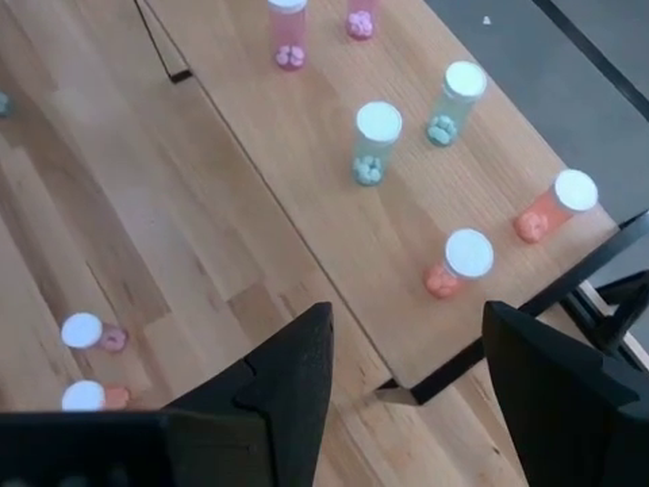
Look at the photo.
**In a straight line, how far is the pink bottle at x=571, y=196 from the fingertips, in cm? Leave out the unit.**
18.1

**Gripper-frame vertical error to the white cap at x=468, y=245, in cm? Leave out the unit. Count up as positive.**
-2.8

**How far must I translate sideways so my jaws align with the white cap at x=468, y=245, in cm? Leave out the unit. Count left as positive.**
-3.9

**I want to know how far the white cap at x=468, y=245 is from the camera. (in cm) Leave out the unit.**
23.4

